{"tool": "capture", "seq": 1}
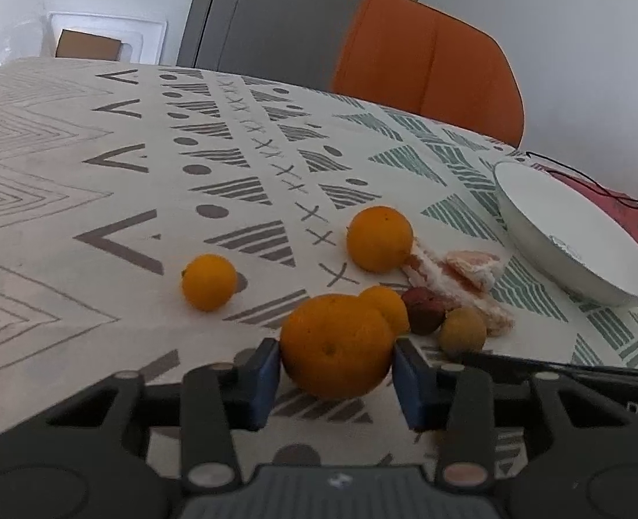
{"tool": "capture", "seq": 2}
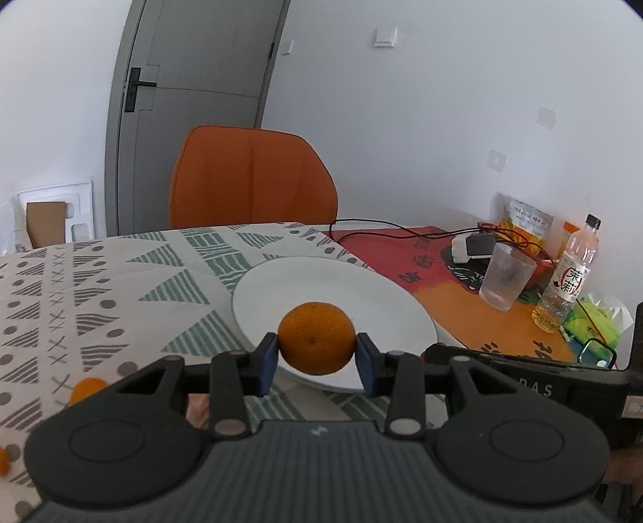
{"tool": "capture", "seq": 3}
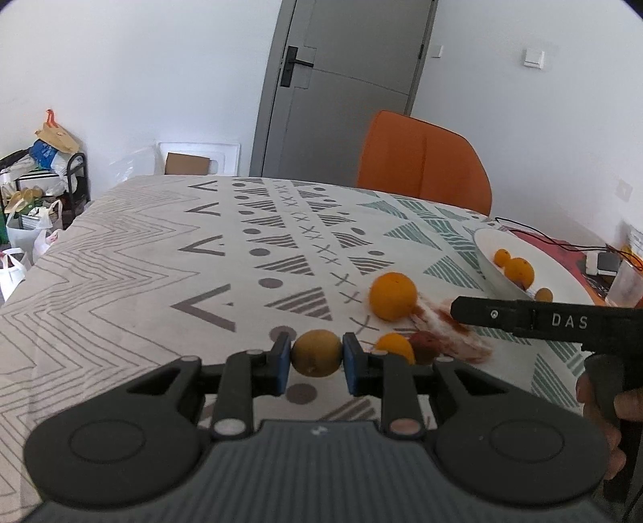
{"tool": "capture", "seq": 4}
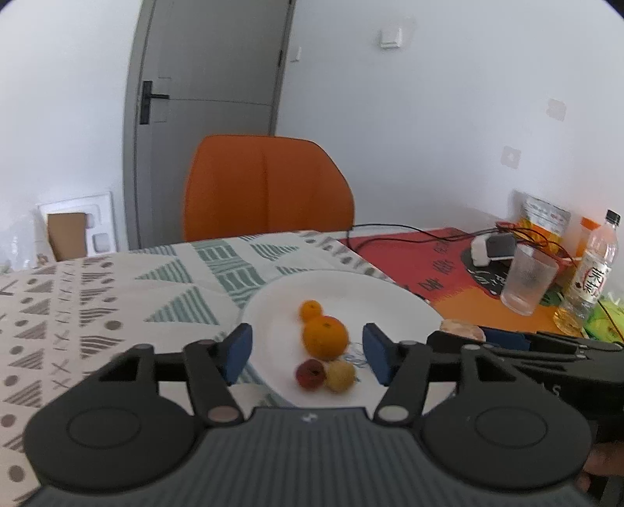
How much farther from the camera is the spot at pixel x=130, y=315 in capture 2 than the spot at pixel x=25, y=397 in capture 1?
5.1 inches
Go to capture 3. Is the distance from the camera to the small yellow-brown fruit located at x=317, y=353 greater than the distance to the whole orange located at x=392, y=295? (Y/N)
N
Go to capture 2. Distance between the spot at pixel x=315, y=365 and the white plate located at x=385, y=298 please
approximately 9.0 inches
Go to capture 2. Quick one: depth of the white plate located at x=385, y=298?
approximately 13.6 inches
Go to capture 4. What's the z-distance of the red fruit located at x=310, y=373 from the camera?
approximately 8.4 inches
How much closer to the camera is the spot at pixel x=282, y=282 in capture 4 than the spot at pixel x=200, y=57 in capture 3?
33.3 inches
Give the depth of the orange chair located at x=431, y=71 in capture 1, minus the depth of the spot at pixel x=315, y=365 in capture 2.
26.6 inches
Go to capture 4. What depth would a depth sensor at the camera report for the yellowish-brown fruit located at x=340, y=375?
approximately 8.3 inches
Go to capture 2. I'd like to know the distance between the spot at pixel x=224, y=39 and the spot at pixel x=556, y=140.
approximately 61.8 inches
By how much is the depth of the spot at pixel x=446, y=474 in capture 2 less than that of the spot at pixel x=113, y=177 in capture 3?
47.5 inches
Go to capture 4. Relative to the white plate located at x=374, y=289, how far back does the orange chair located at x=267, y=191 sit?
approximately 16.6 inches
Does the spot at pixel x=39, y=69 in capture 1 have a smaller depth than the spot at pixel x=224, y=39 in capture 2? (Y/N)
Y
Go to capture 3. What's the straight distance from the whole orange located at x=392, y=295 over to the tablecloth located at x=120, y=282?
approximately 8.3 inches
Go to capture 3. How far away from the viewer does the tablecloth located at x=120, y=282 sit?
approximately 7.6 inches
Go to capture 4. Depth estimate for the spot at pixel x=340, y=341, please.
approximately 9.5 inches
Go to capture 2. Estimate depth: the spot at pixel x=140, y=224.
approximately 56.0 inches
